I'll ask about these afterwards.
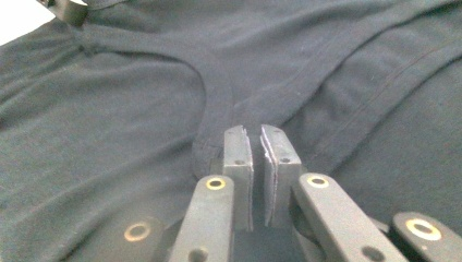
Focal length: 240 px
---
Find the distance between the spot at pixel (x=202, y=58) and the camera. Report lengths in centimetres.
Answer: 15.3 cm
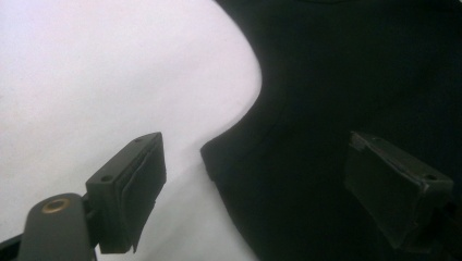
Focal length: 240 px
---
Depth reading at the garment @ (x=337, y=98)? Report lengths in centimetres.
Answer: 17.2 cm
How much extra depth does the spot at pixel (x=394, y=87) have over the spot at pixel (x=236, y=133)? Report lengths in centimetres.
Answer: 3.4 cm
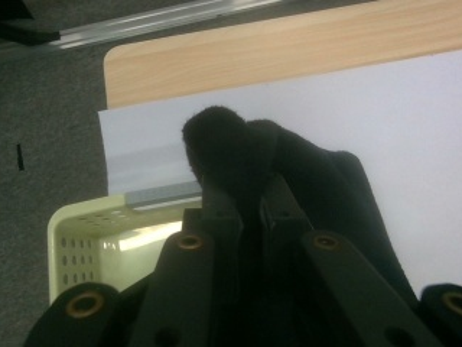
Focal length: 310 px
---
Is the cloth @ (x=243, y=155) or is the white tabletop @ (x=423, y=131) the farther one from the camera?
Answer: The white tabletop
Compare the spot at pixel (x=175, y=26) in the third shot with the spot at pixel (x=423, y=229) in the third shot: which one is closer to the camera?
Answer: The spot at pixel (x=423, y=229) in the third shot
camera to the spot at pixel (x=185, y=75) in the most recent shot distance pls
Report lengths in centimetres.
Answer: 39.4 cm
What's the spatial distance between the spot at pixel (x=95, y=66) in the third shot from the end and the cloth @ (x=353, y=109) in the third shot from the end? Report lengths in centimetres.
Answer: 17.4 cm
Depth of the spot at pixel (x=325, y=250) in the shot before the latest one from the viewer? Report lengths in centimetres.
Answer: 10.5 cm
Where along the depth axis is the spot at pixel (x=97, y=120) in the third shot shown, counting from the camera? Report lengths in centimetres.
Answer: 107.0 cm
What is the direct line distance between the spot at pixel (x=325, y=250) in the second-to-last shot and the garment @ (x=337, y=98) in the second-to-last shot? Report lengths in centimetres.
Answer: 10.8 cm
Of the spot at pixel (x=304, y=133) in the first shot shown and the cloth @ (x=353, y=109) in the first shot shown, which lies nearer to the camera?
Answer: The spot at pixel (x=304, y=133) in the first shot shown
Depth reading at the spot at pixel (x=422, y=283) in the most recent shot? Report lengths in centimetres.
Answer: 32.4 cm
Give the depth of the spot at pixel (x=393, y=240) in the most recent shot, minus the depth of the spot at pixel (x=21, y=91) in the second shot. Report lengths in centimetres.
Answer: 19.7 cm
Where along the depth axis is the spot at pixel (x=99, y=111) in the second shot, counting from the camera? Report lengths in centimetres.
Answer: 13.8 cm
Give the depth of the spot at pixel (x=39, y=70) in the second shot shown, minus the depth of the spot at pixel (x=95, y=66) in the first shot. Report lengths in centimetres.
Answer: -2.5 cm
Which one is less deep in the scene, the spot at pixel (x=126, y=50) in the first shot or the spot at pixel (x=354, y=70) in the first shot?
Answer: The spot at pixel (x=354, y=70) in the first shot
